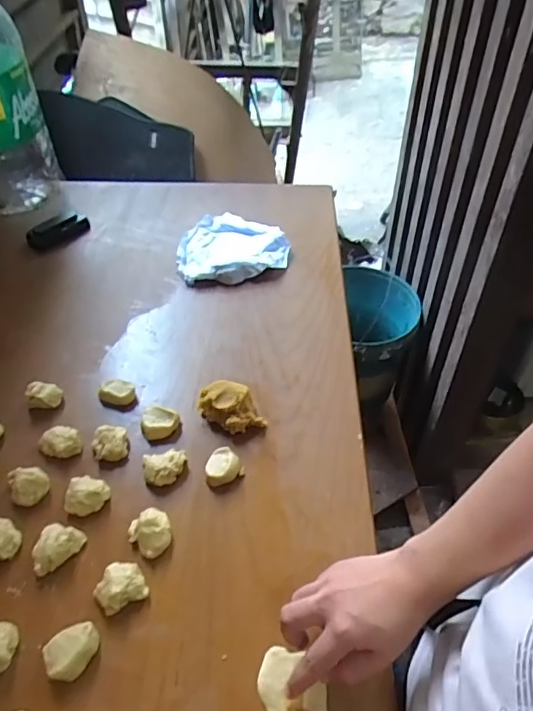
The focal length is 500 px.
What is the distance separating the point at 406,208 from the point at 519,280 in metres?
0.52

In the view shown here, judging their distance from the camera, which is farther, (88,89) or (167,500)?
(88,89)

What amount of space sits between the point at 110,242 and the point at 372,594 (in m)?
0.72

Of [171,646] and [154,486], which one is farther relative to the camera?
[154,486]

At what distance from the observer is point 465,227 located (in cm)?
102.3

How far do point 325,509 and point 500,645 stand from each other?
264 mm

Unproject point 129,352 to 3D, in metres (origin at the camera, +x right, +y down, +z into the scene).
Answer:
(-0.201, -0.004, 0.734)

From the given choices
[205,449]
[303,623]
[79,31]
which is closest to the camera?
[303,623]

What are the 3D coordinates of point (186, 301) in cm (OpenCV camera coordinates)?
(-12.6, -8.6, 79.4)

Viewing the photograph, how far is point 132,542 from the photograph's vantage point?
1.787ft

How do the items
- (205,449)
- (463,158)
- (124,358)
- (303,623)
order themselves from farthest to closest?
(463,158) > (124,358) > (205,449) > (303,623)

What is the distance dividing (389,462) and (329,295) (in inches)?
27.87

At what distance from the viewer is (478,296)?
94.8 cm

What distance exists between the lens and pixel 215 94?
147.2cm

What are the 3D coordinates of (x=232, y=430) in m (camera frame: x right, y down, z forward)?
(-0.043, 0.095, 0.636)

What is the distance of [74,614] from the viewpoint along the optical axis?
1.646 feet

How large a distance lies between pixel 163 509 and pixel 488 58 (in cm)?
93.9

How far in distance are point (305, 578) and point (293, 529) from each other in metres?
0.06

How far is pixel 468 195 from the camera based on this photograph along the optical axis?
3.257 feet

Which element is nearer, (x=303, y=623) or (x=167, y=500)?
(x=303, y=623)

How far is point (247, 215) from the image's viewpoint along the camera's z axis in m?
0.92

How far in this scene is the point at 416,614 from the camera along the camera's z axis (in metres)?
0.41

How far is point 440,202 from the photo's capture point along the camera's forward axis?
112.0 cm
